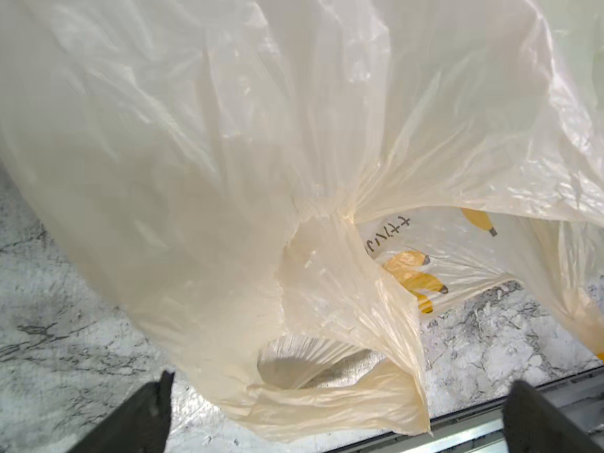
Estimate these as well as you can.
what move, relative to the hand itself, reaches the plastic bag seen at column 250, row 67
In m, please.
Should be 0.027 meters left, 0.072 meters up and 0.061 meters forward.
